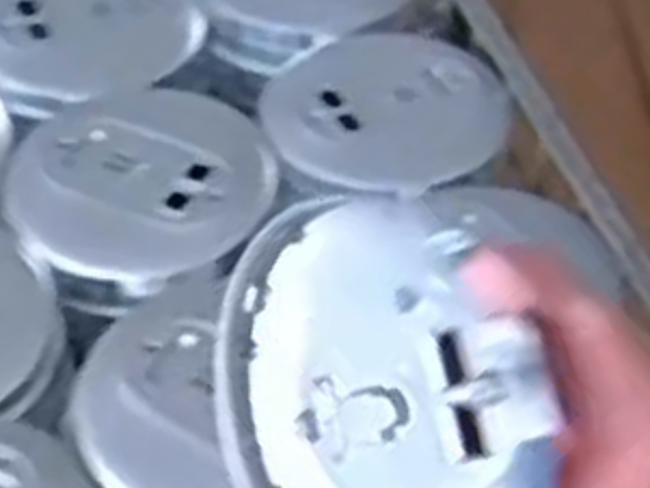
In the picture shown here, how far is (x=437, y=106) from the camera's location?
84.1cm

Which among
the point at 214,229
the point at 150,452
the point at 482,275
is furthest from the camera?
the point at 214,229

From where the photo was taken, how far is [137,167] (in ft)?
2.689

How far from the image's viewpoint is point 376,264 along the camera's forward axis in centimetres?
47.8

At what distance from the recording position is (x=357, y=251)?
48.2cm

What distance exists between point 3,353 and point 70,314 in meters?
0.055

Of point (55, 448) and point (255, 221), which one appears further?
point (255, 221)

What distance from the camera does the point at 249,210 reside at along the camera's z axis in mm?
816

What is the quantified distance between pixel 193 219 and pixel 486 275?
391 mm

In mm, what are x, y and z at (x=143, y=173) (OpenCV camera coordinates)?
(-94, -36, 816)

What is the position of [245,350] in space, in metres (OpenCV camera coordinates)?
(-0.027, 0.036, 0.527)

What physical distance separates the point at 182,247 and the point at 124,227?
31 mm

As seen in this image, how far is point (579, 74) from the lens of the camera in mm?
1339

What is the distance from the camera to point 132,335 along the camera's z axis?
74.0cm

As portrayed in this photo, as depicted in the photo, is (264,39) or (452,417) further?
(264,39)

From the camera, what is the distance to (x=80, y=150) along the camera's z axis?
0.835 metres

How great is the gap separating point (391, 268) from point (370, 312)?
20mm

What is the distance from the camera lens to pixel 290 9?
36.32 inches

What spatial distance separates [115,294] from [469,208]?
0.611 ft

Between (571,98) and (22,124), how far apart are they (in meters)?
0.598

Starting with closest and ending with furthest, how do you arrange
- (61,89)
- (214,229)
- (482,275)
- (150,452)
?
(482,275), (150,452), (214,229), (61,89)

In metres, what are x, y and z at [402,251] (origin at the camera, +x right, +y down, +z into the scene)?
(0.024, 0.002, 0.471)
